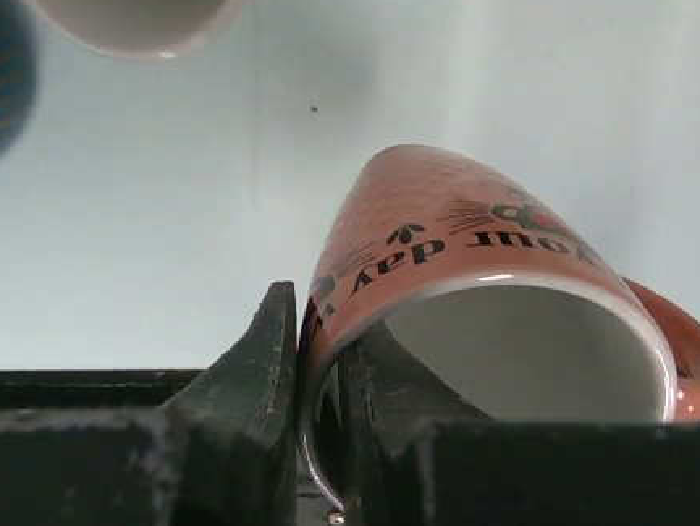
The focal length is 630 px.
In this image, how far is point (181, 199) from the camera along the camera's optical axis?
284mm

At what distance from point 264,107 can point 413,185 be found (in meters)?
0.142

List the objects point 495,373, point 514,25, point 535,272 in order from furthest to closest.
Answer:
point 514,25 > point 495,373 > point 535,272

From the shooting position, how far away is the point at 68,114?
0.854 feet

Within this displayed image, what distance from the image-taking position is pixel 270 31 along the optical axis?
0.825 feet

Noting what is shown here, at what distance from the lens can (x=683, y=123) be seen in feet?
0.937

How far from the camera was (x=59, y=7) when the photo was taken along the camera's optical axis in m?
0.165

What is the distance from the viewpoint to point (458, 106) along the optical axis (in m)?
0.274

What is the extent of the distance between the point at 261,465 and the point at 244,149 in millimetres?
222

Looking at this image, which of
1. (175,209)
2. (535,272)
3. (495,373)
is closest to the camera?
(535,272)

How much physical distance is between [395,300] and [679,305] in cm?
27.9

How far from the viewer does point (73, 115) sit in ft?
0.854

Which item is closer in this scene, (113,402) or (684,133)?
(684,133)

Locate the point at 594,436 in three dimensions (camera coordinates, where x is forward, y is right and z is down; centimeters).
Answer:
(3.6, 1.3, 0.9)

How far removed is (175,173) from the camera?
0.911 feet

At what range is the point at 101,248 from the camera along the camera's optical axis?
0.960 ft

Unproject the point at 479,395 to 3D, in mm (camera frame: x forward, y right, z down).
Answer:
(164, 32, 33)

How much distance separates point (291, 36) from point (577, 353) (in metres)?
0.170

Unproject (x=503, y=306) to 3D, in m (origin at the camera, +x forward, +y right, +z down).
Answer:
(0.169, 0.040, 0.011)

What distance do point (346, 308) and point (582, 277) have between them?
0.132ft

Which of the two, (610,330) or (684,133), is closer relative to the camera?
(610,330)

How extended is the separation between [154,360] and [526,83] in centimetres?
22.4

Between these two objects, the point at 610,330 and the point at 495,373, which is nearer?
the point at 610,330
